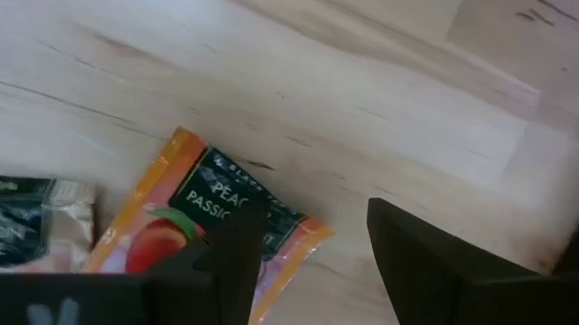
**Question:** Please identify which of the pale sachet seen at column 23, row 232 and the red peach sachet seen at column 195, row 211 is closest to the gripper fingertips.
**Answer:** the red peach sachet

